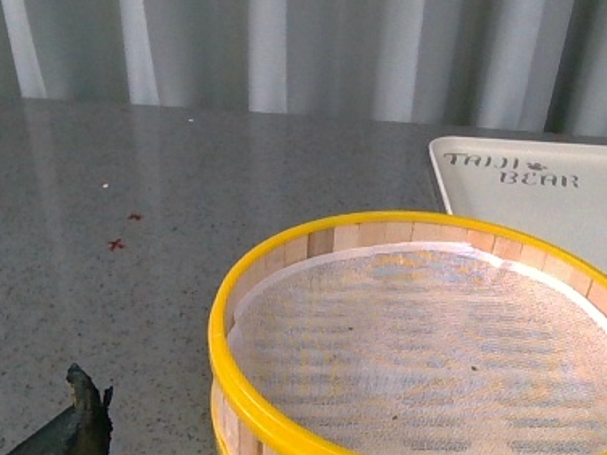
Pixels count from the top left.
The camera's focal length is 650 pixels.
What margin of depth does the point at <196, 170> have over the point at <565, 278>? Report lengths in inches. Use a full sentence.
The depth gap between the point at <565, 278> and the farther point at <196, 170> is 10.0 inches.
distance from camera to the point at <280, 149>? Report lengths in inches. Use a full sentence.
The range from the camera to the point at <280, 149> is 26.7 inches.
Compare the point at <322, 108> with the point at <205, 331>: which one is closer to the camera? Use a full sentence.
Comparing how far the point at <322, 108> and the point at <205, 331> are from the camera, the nearer is the point at <205, 331>.
